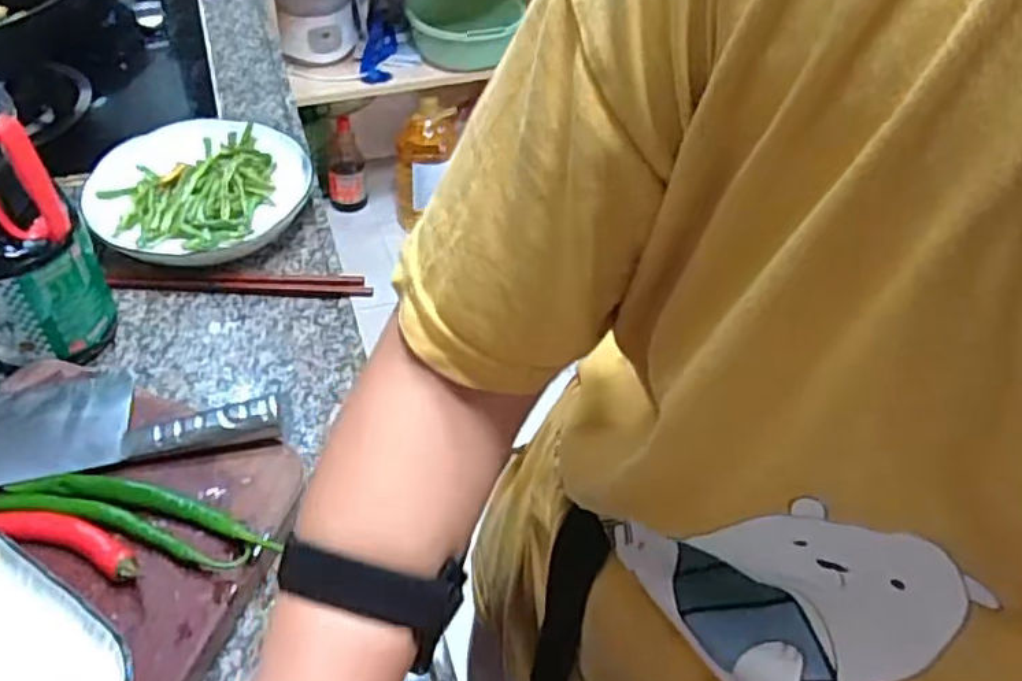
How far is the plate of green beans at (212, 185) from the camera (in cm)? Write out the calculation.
Endpoints: (81, 193), (311, 193)
Physical span ~ 23.7 cm
Span in the image = 311 - 81 = 230 px
Focal length ~ 770 px
Distance = focal length * physical span / span in the image = 770 * 23.7 / 230 = 79.3 cm
